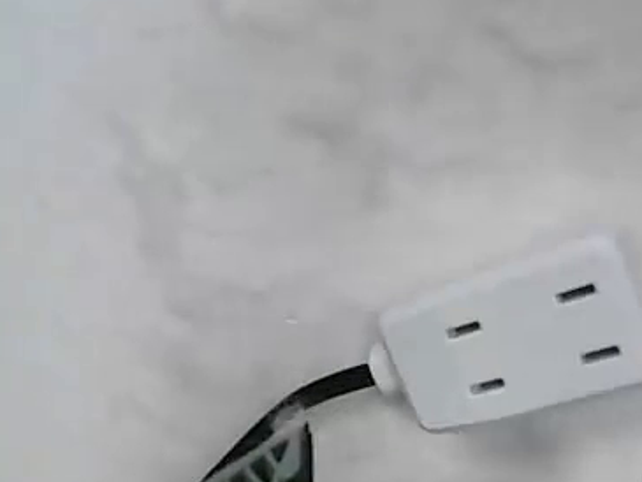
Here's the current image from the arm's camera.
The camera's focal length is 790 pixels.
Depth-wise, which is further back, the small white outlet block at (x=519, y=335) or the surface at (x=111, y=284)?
The surface at (x=111, y=284).
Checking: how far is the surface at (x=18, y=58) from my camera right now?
20.3 cm.
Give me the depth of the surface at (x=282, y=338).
18.7 cm.
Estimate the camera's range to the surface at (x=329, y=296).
17.9 cm.
